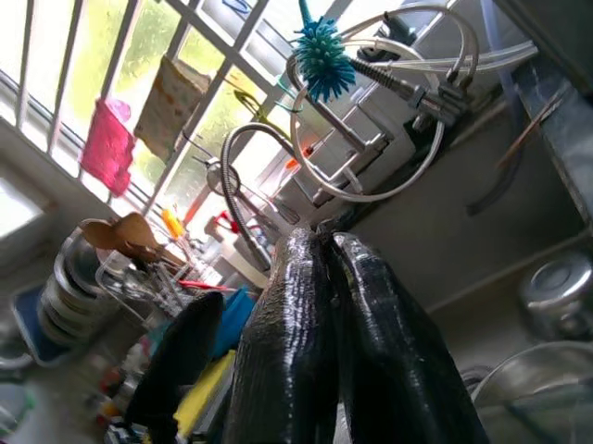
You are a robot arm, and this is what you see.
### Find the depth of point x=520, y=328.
48.6 centimeters

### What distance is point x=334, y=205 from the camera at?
69.7 centimeters

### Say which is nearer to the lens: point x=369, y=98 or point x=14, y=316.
Point x=369, y=98

